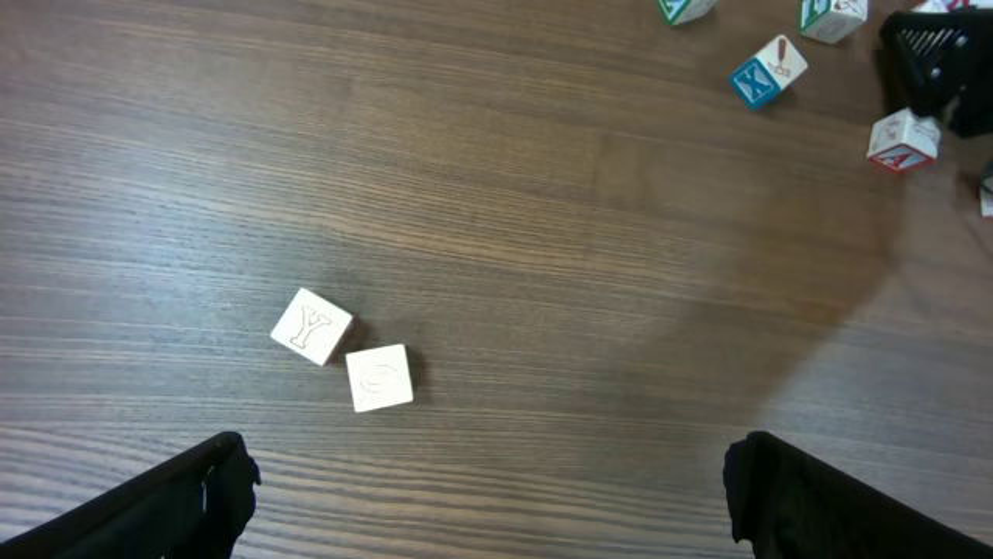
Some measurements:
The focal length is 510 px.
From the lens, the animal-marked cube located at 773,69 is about 13.0 in away.
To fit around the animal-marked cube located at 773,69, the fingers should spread 1.1 in.
